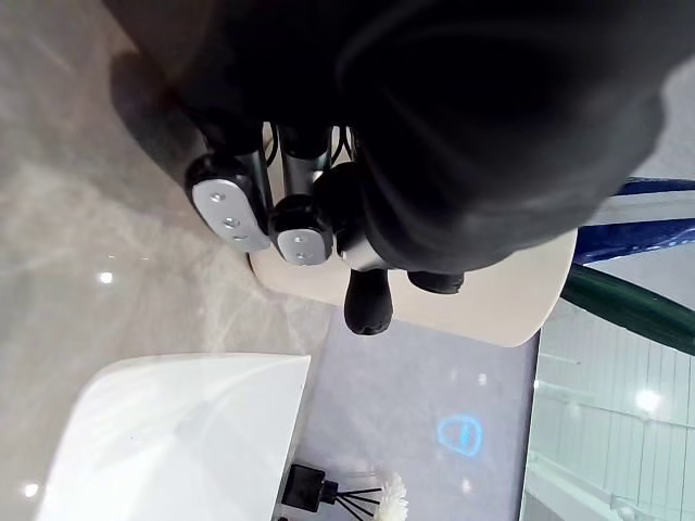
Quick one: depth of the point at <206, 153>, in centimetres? approximately 8.9 centimetres
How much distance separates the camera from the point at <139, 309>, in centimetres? approximately 7.9 centimetres
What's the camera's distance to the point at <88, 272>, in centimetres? approximately 6.3 centimetres
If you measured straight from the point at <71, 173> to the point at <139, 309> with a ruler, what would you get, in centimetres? approximately 3.6 centimetres
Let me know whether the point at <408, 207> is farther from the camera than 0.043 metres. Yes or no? yes
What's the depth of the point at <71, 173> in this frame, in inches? approximately 2.1 inches
